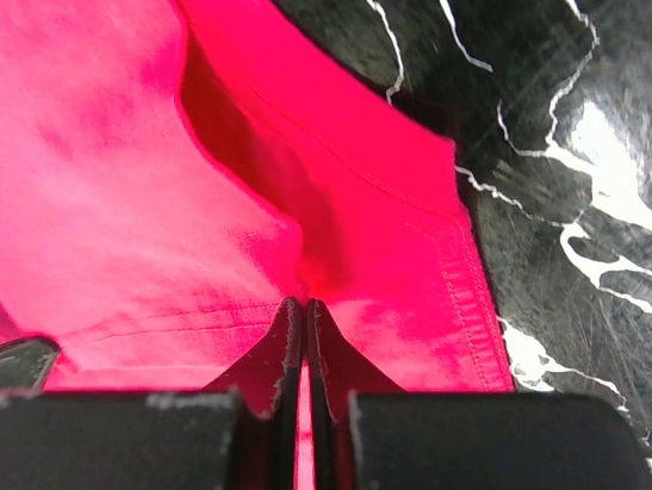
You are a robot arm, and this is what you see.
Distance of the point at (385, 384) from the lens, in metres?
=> Maybe 0.083 metres.
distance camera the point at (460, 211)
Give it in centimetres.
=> Looks like 13.5 centimetres.
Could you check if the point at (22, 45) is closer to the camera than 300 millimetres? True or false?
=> True
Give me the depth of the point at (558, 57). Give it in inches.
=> Roughly 4.2 inches from the viewpoint.
